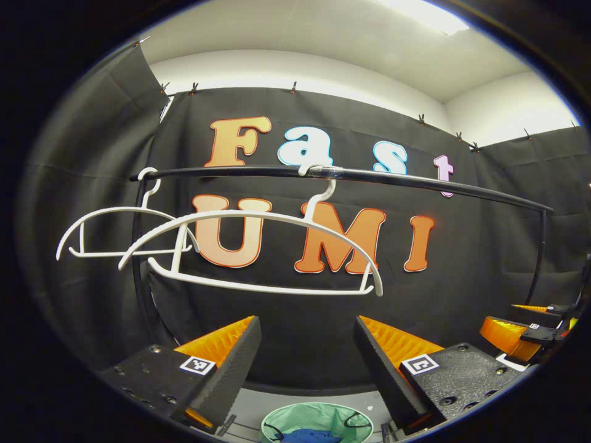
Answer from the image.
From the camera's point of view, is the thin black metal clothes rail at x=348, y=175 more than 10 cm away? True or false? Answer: true
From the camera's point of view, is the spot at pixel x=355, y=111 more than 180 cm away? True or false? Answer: false
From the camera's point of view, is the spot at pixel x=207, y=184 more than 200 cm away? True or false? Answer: false
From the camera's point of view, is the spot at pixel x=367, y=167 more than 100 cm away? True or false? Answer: false
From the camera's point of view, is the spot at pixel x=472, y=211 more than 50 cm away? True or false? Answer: true
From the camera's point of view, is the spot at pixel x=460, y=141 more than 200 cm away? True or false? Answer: false
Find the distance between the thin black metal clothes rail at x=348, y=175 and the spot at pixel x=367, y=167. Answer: approximately 62.5 cm
